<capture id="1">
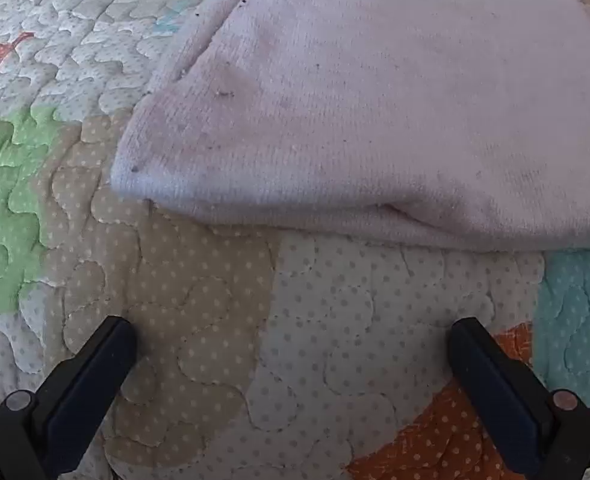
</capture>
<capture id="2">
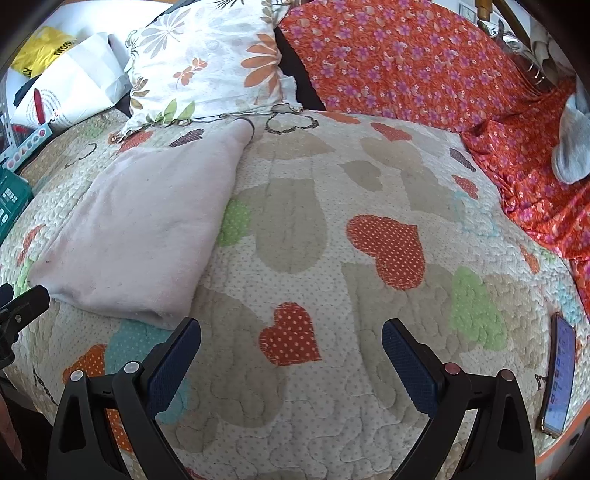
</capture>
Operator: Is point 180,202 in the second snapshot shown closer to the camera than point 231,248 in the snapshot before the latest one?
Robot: No
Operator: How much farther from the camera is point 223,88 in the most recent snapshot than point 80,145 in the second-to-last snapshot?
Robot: 230 millimetres
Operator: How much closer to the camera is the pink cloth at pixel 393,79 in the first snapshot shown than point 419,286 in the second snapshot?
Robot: 62 millimetres
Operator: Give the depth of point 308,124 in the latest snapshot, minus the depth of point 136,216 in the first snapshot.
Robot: 252 millimetres
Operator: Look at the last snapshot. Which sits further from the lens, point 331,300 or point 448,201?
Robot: Point 448,201
